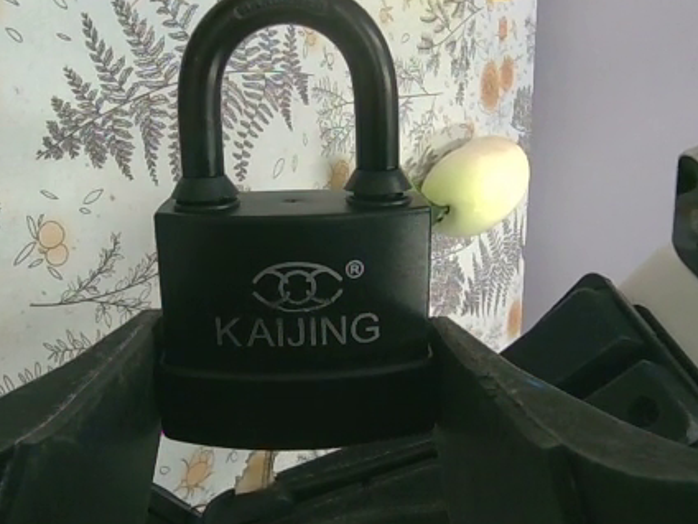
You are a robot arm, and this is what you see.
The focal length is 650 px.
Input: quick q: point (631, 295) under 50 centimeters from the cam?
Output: Yep.
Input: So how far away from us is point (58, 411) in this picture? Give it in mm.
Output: 86 millimeters.
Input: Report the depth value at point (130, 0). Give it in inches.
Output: 9.3 inches.
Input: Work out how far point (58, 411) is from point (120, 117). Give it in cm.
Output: 17.6 centimeters.
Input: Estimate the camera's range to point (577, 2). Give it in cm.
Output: 63.4 centimeters.
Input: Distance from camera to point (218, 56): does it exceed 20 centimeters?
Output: Nope.
